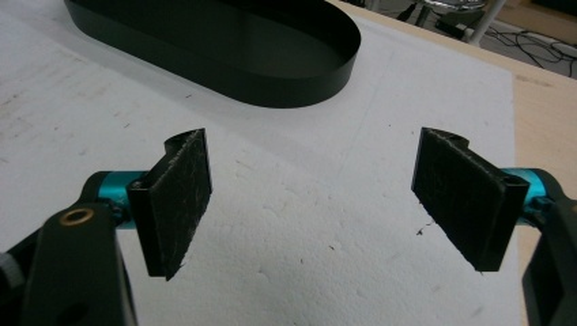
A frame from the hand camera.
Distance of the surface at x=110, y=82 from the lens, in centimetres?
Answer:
23.3
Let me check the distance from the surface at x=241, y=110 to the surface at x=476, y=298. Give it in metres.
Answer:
0.193
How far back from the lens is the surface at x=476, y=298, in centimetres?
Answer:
15.9
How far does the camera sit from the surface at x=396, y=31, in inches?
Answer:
13.6
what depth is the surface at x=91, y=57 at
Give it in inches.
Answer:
9.8
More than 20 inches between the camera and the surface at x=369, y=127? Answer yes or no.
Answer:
no
